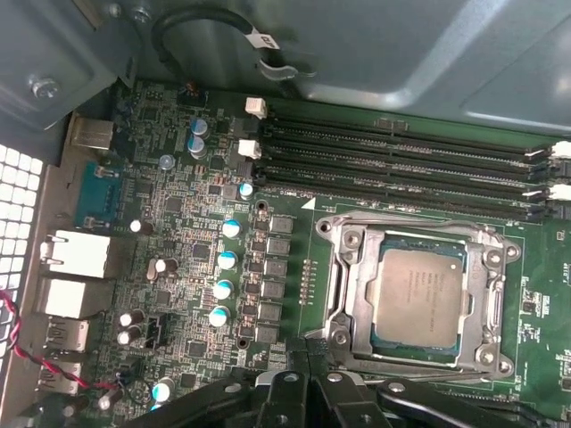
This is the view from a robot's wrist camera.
The cpu would end up on which side, right or left, if the picture were turned through 180°?
left
To remove the cpu from the shot by discarding one half, left or right, which half goes?
right
